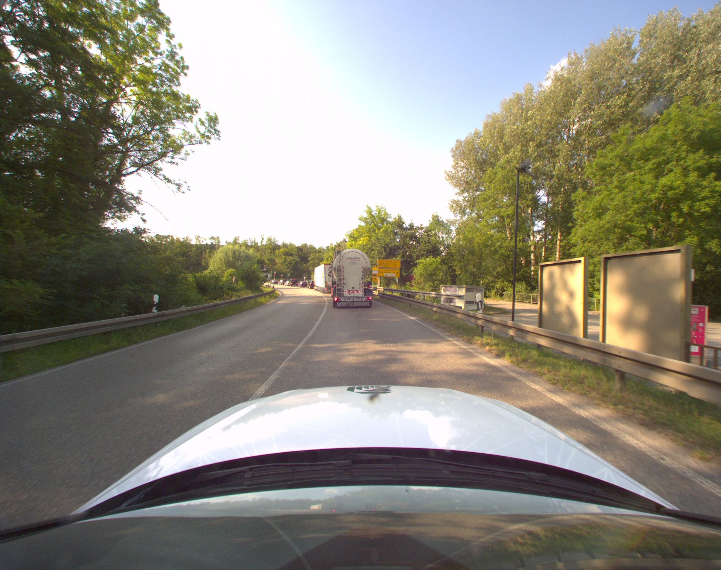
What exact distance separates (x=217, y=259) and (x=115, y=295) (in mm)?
53107

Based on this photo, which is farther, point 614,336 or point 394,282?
point 394,282

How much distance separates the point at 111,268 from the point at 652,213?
3128cm

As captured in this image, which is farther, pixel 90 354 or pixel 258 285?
pixel 258 285

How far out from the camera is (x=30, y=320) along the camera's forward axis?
7.04m

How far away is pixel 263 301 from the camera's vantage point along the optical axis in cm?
2252

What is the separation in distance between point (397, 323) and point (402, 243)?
28.3 m

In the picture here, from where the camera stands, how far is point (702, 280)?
20684mm

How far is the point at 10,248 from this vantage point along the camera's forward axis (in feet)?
22.0

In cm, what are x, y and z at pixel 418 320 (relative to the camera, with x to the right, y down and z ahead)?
(219, 151, 1114)

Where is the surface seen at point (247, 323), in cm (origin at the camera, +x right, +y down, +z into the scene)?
(-484, 162, 1104)

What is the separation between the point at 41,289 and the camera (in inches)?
232

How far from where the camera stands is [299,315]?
13371 millimetres

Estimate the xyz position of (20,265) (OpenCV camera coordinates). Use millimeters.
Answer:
(-8716, -440, 6811)

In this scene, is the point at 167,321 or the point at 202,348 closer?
the point at 202,348

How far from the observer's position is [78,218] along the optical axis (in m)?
11.6

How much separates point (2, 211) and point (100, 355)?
431 cm

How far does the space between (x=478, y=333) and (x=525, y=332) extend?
204 cm

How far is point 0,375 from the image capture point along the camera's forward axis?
4.70m

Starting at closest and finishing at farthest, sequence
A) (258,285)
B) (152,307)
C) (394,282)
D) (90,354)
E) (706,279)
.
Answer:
1. (90,354)
2. (152,307)
3. (706,279)
4. (258,285)
5. (394,282)

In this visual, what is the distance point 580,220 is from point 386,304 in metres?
18.3

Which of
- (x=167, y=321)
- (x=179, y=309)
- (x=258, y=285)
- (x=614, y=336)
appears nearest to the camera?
(x=614, y=336)

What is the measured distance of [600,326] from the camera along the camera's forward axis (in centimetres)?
505
